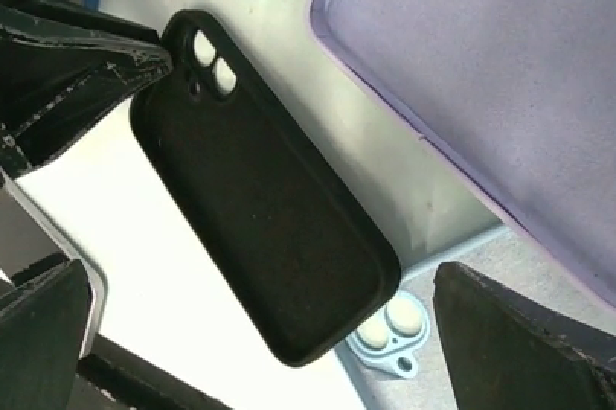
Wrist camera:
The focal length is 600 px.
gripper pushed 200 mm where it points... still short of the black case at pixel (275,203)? Nope.
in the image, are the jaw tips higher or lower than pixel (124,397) Higher.
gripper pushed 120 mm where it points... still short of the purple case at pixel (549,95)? Nope.
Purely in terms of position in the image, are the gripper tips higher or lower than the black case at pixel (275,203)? Lower.
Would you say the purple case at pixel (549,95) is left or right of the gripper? Right.
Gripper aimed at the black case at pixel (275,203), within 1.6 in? Nope.
